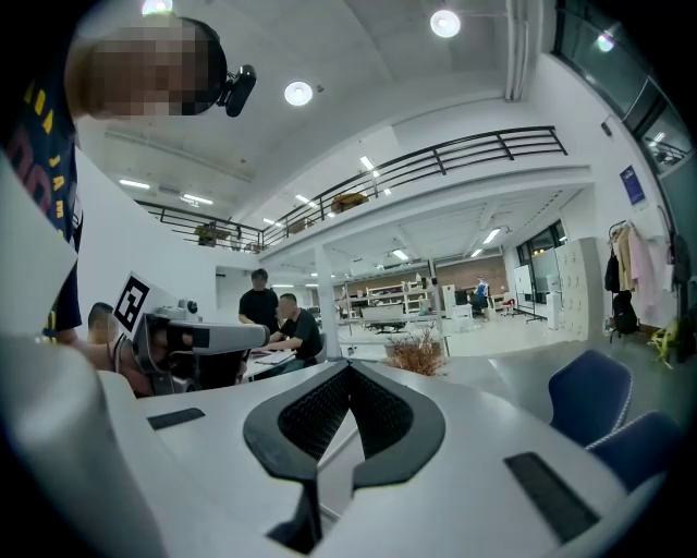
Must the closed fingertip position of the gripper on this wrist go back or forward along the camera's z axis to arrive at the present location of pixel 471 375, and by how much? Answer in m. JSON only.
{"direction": "forward", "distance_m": 0.443}

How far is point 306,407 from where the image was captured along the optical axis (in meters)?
0.066

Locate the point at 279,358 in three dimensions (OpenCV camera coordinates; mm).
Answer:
(-555, 600, 1151)

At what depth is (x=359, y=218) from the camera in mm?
2568

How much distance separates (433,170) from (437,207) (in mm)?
735

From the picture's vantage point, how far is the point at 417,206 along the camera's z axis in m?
2.146

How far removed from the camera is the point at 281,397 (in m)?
0.062

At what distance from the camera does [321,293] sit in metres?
2.900

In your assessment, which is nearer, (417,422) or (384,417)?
(417,422)

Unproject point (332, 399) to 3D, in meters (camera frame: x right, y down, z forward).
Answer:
(-0.011, 0.070, 0.085)

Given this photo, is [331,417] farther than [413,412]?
Yes

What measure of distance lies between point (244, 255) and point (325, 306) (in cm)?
223.3

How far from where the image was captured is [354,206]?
2.738 metres

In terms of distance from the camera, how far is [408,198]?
7.107ft

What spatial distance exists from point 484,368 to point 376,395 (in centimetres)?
82.4

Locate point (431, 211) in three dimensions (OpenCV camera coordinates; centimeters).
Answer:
(115.6, -98.3, 212.3)

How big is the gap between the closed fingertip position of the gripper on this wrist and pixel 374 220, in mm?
2582

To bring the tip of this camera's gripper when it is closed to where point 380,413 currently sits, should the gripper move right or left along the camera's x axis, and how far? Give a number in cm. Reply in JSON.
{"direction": "right", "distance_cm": 2.3}

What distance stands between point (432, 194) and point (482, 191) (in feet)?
2.293

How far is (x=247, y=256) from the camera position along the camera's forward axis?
11.045 feet

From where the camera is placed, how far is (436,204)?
2.021m

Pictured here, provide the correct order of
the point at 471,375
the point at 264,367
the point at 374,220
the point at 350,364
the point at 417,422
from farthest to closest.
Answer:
1. the point at 374,220
2. the point at 264,367
3. the point at 471,375
4. the point at 350,364
5. the point at 417,422

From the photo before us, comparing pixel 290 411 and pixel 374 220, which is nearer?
pixel 290 411

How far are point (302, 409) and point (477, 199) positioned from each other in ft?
8.919

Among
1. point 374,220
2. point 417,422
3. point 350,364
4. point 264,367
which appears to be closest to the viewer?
point 417,422

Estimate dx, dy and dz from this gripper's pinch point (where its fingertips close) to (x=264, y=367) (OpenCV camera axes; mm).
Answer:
(-582, 538, 859)
